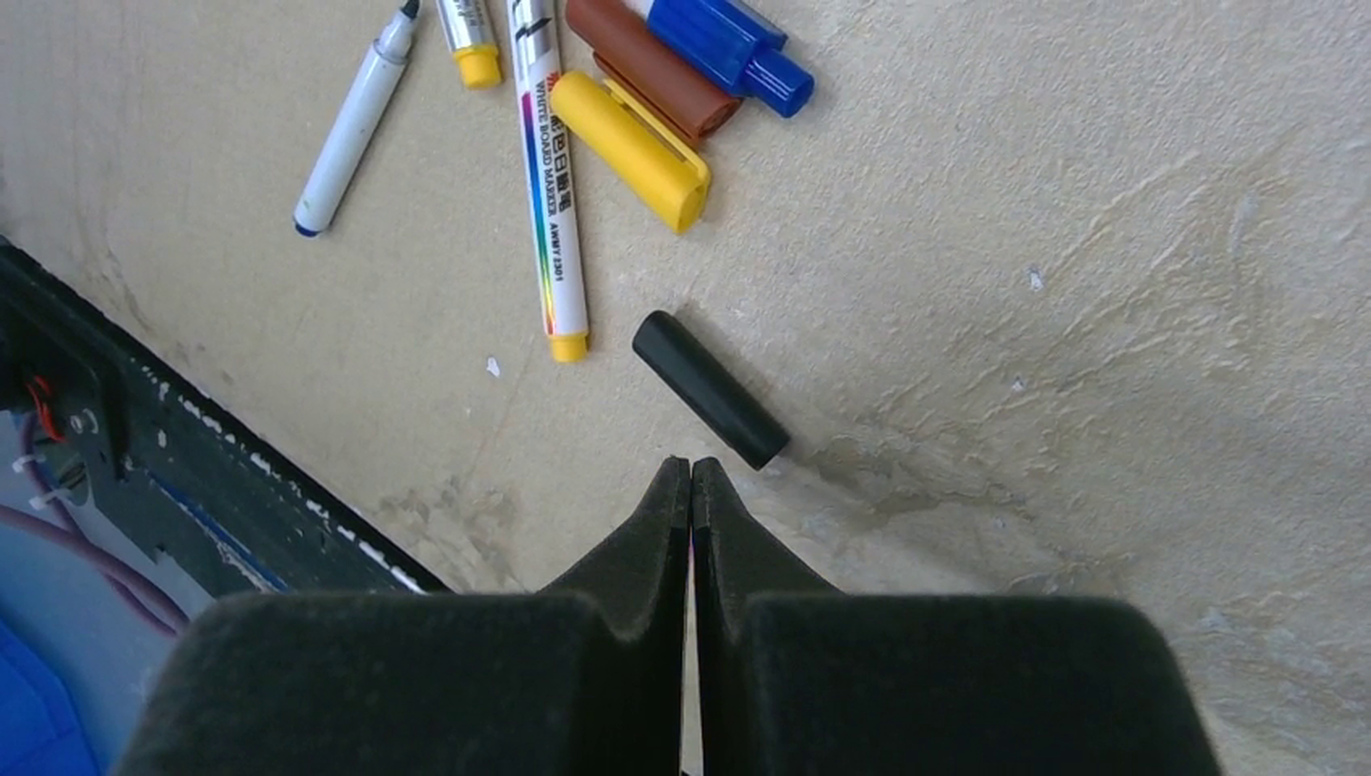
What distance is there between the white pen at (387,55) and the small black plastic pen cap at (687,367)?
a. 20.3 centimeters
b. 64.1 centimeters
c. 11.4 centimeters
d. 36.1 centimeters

c

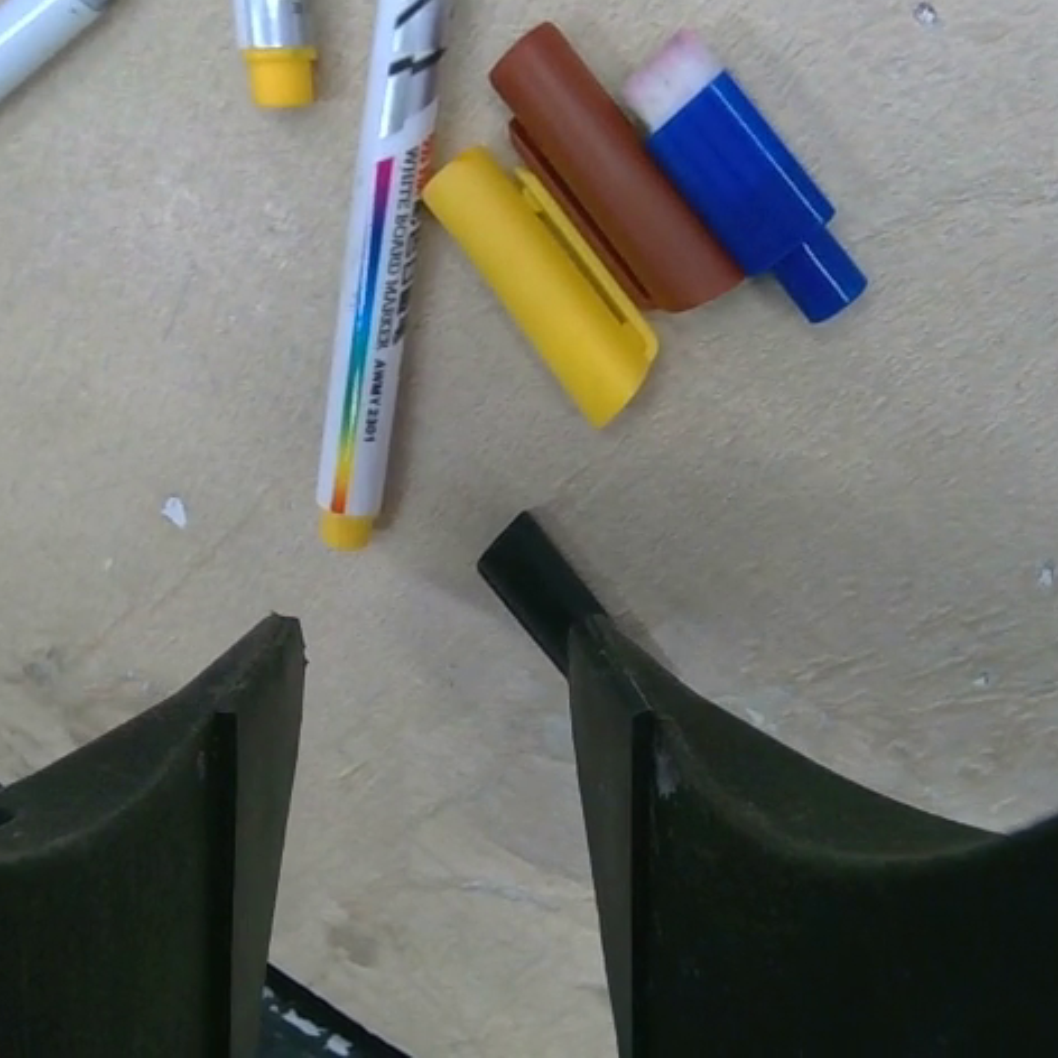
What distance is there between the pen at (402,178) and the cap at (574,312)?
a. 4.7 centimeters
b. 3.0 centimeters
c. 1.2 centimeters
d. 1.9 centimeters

b

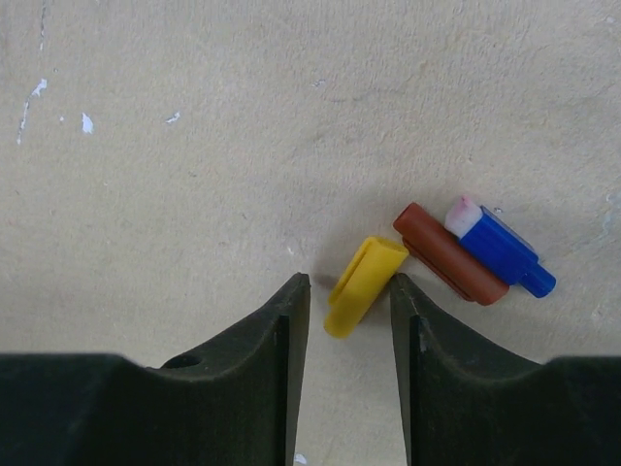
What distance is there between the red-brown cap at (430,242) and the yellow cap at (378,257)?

1.8 centimeters

